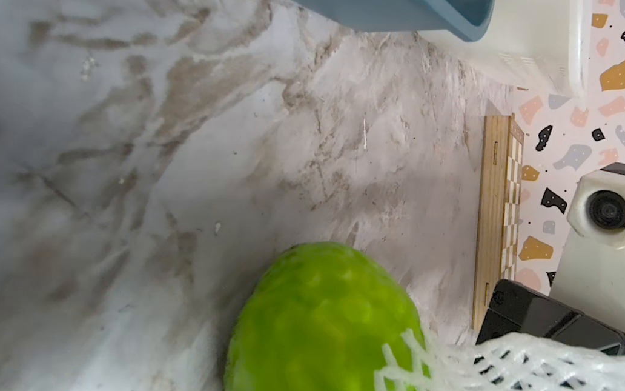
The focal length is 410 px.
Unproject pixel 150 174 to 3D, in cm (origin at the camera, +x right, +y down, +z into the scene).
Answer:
(-4.5, -0.6, 12.6)

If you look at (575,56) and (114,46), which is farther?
(575,56)

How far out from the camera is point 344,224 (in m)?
0.215

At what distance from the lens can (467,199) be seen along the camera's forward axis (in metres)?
0.415

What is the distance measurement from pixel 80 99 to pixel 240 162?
0.178 ft

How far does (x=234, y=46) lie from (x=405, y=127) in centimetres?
15.4

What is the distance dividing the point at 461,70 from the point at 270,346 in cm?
32.4

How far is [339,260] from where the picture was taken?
0.140m

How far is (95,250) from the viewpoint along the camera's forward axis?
0.115m

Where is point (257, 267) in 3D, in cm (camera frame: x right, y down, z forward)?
(-2.0, 2.6, 16.4)

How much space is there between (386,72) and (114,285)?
0.182 metres

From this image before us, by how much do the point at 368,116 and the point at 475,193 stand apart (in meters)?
0.270

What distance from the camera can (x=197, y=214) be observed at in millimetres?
140

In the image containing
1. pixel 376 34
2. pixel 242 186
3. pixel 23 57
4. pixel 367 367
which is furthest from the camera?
pixel 376 34

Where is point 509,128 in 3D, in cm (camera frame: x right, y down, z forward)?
(23.0, -7.3, 44.3)

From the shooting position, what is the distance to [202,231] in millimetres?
142

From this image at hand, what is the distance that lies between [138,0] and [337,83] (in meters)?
0.101

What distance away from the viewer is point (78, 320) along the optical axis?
0.371ft

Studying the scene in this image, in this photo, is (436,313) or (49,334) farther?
(436,313)

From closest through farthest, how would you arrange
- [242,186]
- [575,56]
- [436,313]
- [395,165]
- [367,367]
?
[367,367], [242,186], [575,56], [395,165], [436,313]

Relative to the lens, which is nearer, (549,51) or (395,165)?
(549,51)

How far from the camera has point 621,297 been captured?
19.5 cm

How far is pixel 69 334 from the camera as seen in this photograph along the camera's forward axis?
0.112 meters
